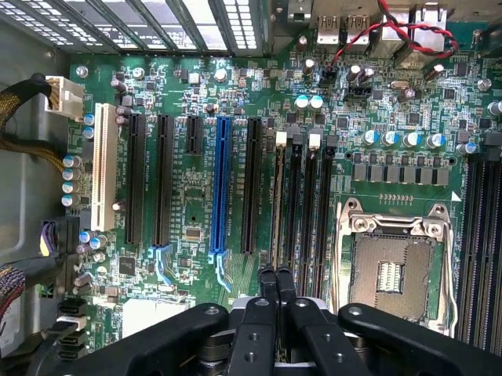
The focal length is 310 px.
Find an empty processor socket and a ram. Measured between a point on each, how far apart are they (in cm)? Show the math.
Empty processor socket: at (392, 271), depth ~ 20.4 cm
Ram: at (278, 204), depth ~ 20.6 cm
Gap across the image ~ 8.8 cm
Depth gap = 20.6 - 20.4 = 0.2 cm
Total distance = sqrt(gap across the image**2 + depth gap**2) = sqrt(8.8**2 + 0.2**2) = 8.8 cm
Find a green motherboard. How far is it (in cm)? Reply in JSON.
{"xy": [187, 196], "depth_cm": 21.6}
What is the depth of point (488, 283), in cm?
19.8
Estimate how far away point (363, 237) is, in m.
0.204
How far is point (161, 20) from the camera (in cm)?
16.8
